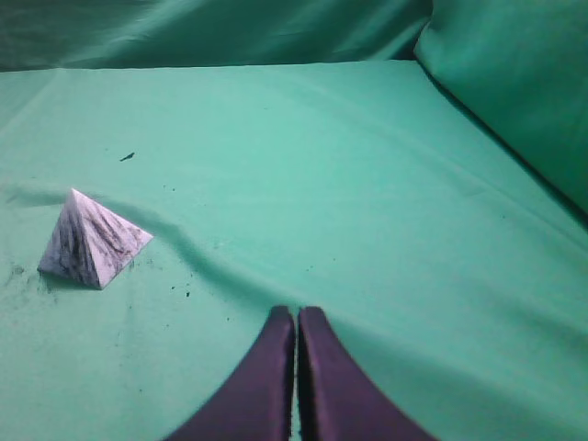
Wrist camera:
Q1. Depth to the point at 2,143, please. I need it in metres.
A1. Approximately 0.498 m

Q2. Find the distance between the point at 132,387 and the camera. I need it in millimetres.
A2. Approximately 252 mm

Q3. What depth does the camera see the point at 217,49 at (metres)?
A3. Approximately 0.677 m

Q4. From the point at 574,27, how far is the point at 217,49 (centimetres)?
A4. Approximately 46.9 cm

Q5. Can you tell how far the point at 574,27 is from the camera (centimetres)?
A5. Approximately 37.5 cm

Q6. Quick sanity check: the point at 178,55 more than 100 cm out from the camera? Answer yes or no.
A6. No

